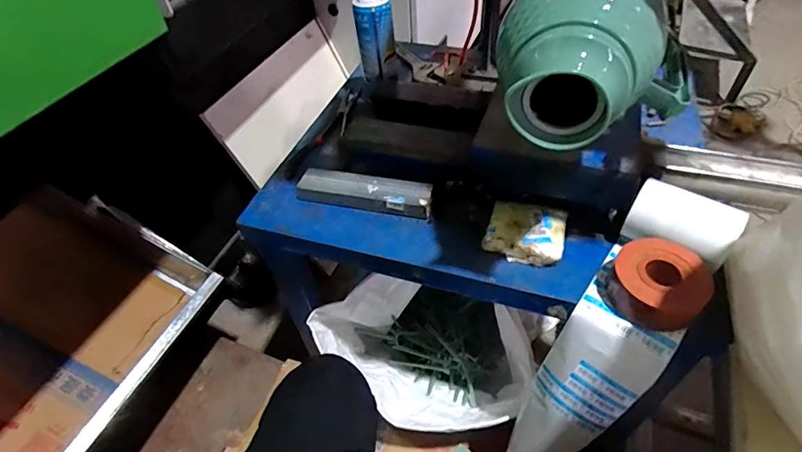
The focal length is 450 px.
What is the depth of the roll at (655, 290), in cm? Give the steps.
Edges: (618, 252), (697, 316)
Real size ≈ 11.9 cm
Size in pixels = sqrt((697 - 618)^2 + (316 - 252)^2) = 102 px
Depth = focal length * real size / size in pixels = 450 * 11.9 / 102 = 52.5 cm
